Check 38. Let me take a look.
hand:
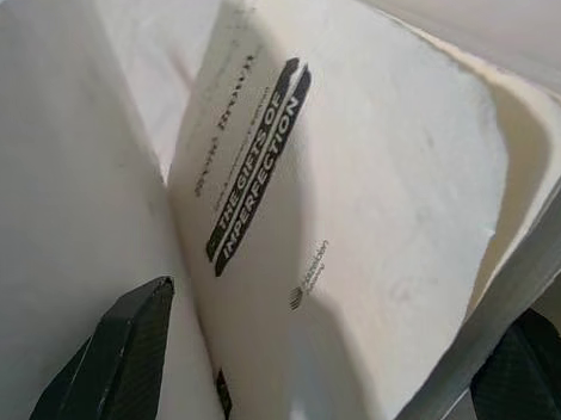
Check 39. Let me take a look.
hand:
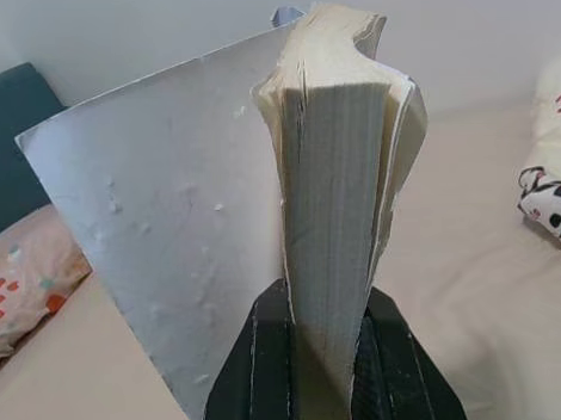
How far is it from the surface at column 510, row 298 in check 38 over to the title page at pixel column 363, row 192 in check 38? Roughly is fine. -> approximately 30 mm
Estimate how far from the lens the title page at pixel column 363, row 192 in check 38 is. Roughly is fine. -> approximately 88 mm
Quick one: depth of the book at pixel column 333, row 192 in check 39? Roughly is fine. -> approximately 75 mm
